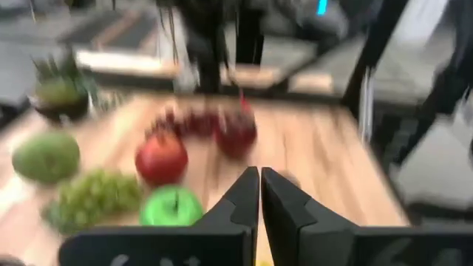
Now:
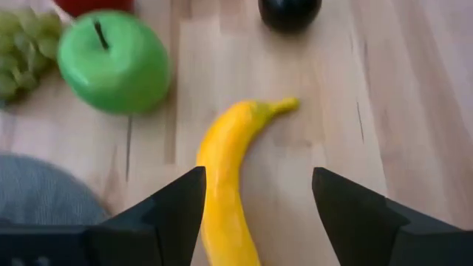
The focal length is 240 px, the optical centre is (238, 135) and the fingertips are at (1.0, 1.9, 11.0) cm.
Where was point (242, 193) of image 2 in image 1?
out of view
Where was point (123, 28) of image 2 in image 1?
[188, 202]
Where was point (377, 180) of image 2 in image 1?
out of view
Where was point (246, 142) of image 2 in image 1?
out of view
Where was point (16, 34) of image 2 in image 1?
[110, 187]
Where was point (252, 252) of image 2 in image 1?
out of view
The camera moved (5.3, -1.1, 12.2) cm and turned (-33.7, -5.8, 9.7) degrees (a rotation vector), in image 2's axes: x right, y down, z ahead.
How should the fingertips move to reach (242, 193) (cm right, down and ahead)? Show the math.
Match in image 1: out of view, so can't triangulate
Estimated depth ≈ 19.7 cm
Right of the camera = (x - centre x) · depth / focal length = (242 - 238) · 19.7 / 240 = 0.3 cm
Down from the camera = (y - centre y) · depth / focal length = (193 - 135) · 19.7 / 240 = 4.8 cm
Offset = (right, down, depth) - fingertips = (0.3, 4.8, 19.7) - (1.0, 1.9, 11.0) = (-0.7, 2.9, 8.7) cm
Between the fingers? no
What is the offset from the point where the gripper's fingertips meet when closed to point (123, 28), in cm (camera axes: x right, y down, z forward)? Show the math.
Match in image 1: (188, 202)
Lens distortion: small
Corrected for the turn = (188, 202) rotated by (33.7, 5.8, -9.7) degrees = (213, 63)
Disparity in x = 213 - 123 = 90 px
Pixels from centre = 213 - 238 = -25 px
Depth = (focal length · move right - pixels from centre · move ahead) / disparity = (240 · 5.3 - (-25) · 12.2) / 90 = (1272 - (-305)) / 90 = 1577 / 90 = 17.5 cm
Right of the camera = (x - centre x) · depth / focal length = (123 - 238) · 17.5 / 240 = -8.4 cm
Down from the camera = (y - centre y) · depth / focal length = (28 - 135) · 17.5 / 240 = -7.8 cm
Offset = (right, down, depth) - fingertips = (-8.4, -7.8, 17.5) - (1.0, 1.9, 11.0) = (-9.4, -9.7, 6.5) cm
Between the fingers? no
